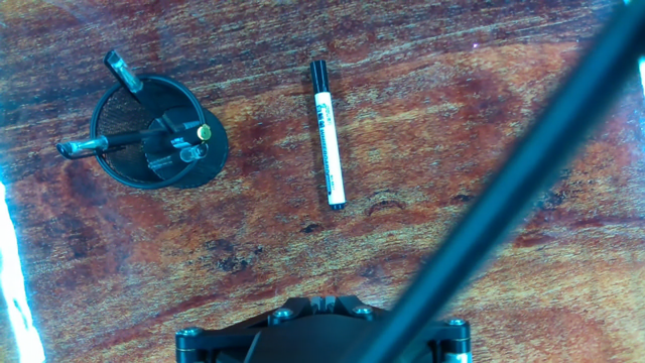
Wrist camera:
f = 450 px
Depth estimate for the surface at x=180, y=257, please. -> about 455 mm
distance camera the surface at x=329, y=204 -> about 442 mm
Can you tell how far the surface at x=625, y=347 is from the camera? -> about 440 mm
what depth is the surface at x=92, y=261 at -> about 458 mm
